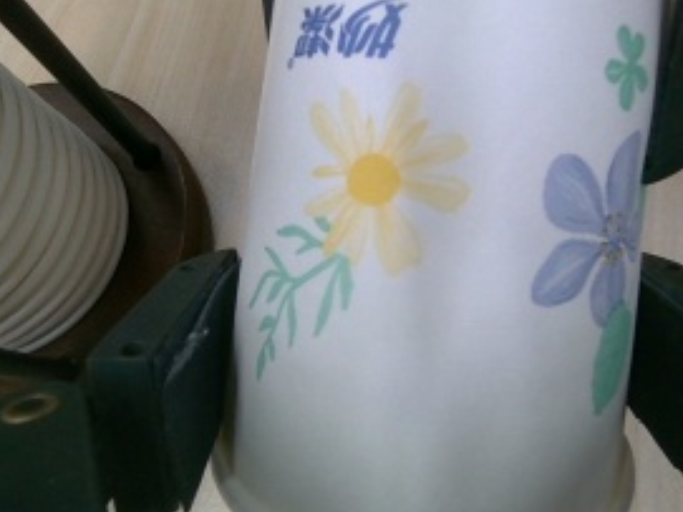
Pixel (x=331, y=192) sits 57 mm from the camera.
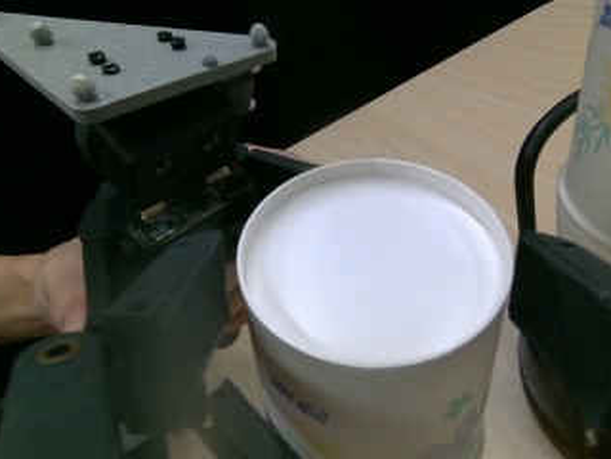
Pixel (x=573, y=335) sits 71 mm from the camera.
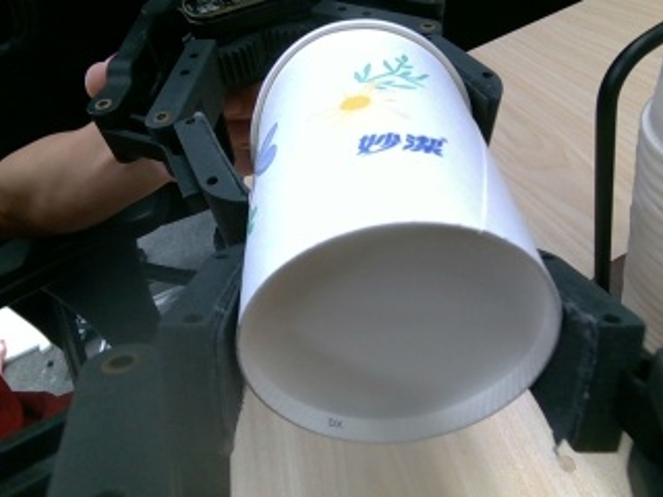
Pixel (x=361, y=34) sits 98 mm from the camera.
